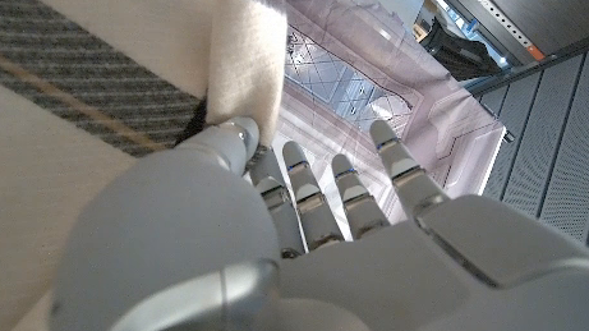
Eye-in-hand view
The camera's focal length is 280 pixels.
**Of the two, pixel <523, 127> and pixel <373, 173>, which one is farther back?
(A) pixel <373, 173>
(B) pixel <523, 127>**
B

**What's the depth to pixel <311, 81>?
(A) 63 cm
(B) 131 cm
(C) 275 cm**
A

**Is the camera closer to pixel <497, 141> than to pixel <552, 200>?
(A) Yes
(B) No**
A

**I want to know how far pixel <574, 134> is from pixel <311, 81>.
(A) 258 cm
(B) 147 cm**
B

